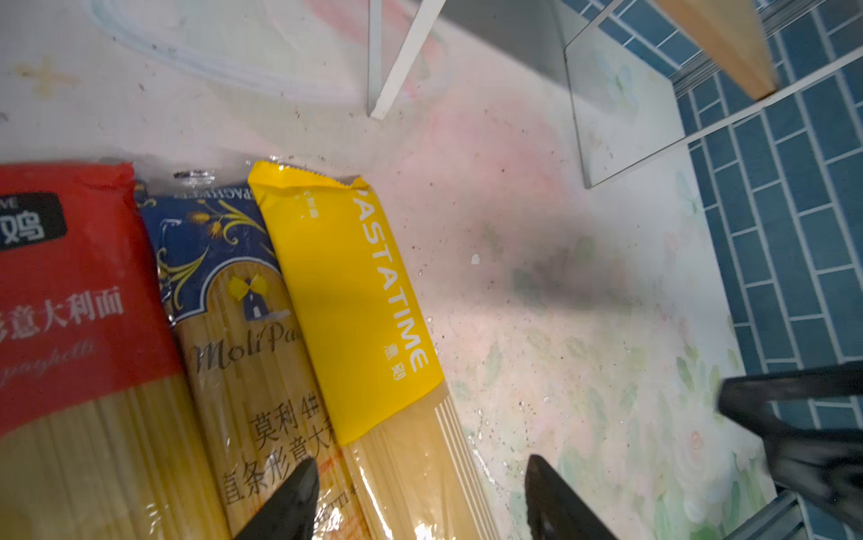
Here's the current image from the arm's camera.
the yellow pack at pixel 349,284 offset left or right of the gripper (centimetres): 4.2 to the left
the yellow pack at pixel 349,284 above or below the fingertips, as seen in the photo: above
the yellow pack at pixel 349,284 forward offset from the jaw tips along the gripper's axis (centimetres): 11.0
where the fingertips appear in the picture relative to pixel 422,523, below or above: above
